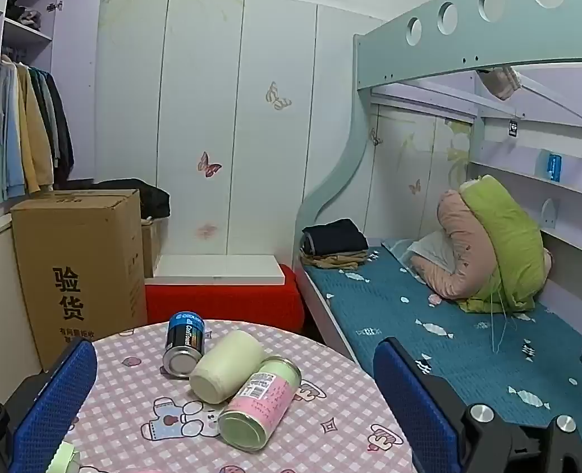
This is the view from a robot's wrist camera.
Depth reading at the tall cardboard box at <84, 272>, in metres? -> around 1.05 meters
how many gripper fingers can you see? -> there are two, one on each side.
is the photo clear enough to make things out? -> yeah, it's evenly lit and most things look reasonably sharp.
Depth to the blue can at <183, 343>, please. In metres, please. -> around 0.49 meters
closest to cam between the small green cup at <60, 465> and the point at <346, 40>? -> the small green cup at <60, 465>
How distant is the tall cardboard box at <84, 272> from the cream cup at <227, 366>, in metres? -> around 0.87 meters
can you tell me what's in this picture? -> it's a bedroom seen from a gripper, with some cans on a checked tablecloth in front, a big cardboard box on the left and a bed with a blue cover on the right.
